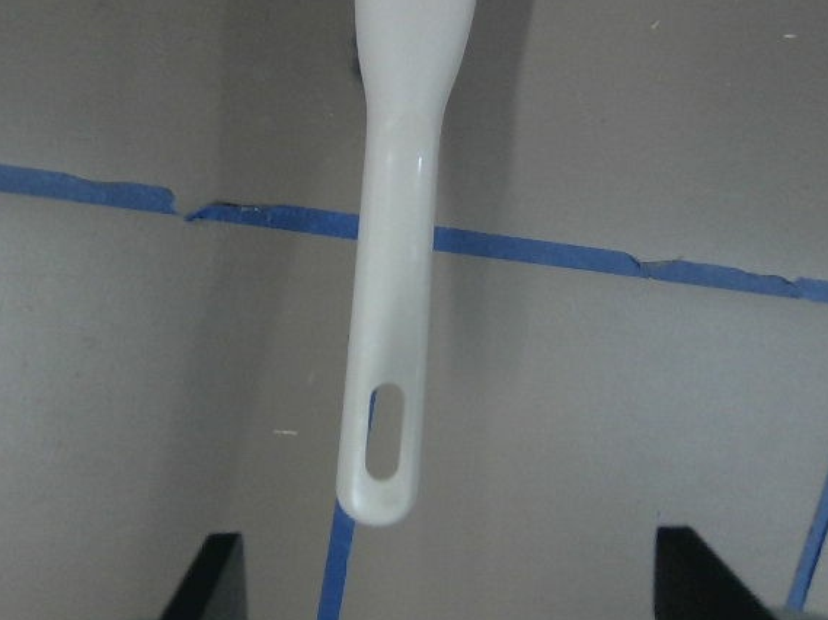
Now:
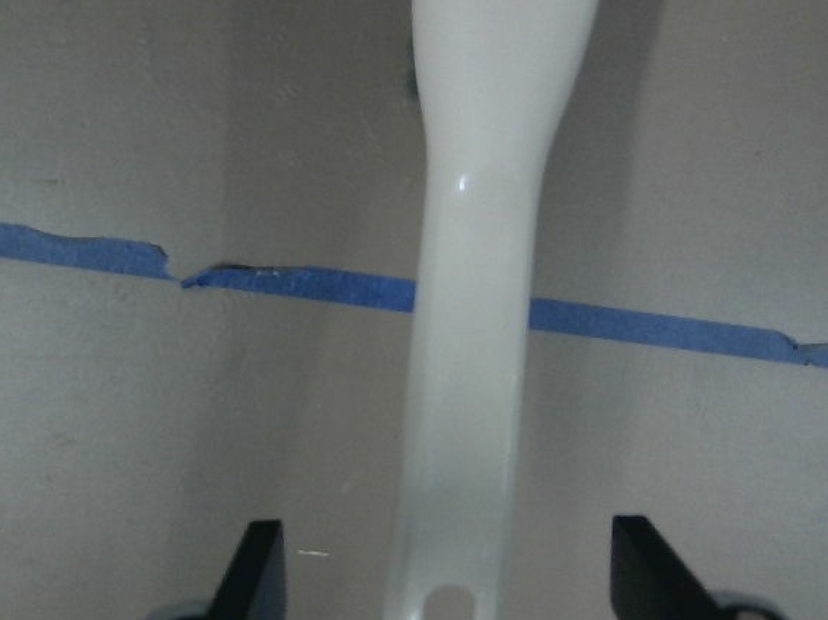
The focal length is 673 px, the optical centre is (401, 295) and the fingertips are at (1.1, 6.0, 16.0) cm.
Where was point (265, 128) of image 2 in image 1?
[248, 100]
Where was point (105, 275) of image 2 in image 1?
[127, 211]
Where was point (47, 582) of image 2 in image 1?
[74, 463]
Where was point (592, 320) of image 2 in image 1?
[491, 245]
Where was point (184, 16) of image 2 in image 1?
[189, 18]
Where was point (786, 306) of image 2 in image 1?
[630, 233]
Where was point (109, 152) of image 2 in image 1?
[132, 117]
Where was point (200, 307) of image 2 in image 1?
[199, 236]
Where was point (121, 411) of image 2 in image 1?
[137, 318]
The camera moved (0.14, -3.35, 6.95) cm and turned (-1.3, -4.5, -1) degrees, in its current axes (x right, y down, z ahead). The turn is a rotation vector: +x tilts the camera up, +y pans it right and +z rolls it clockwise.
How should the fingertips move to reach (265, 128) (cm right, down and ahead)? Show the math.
In image 1: (248, 100)
Lens distortion: small
With the camera's turn undone = (248, 100) rotated by (1.3, 4.5, 1) degrees = (305, 84)
Disparity in y = 84 - 128 = -44 px
Pixels from centre = 84 - 295 = -211 px
Depth = (focal length * move down - pixels from centre * move ahead) / disparity = (673 * (-3.35) - (-211) * 6.95) / (-44) = (-2254.55 - (-1466.45)) / (-44) = -788.1 / (-44) = 17.9 cm
Right of the camera = (x - centre x) * depth / focal length = (265 - 401) * 17.9 / 673 = -3.6 cm
Down from the camera = (y - centre y) * depth / focal length = (128 - 295) * 17.9 / 673 = -4.4 cm
Offset = (right, down, depth) - fingertips = (-3.6, -4.4, 17.9) - (1.1, 6.0, 16.0) = (-4.7, -10.4, 1.9) cm
Between the fingers? no
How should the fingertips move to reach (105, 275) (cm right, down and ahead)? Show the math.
In image 1: (127, 211)
Lens distortion: small
With the camera's turn undone = (127, 211) rotated by (1.3, 4.5, 1) degrees = (188, 194)
Disparity in x = 188 - 105 = 83 px
Pixels from centre = 188 - 401 = -213 px
Depth = (focal length * move right - pixels from centre * move ahead) / disparity = (673 * 0.14 - (-213) * 6.95) / 83 = (94.22 - (-1480.35)) / 83 = 1574.57 / 83 = 19.0 cm
Right of the camera = (x - centre x) * depth / focal length = (105 - 401) * 19.0 / 673 = -8.4 cm
Down from the camera = (y - centre y) * depth / focal length = (275 - 295) * 19.0 / 673 = -0.6 cm
Offset = (right, down, depth) - fingertips = (-8.4, -0.6, 19.0) - (1.1, 6.0, 16.0) = (-9.5, -6.6, 3.0) cm
Between the fingers? no
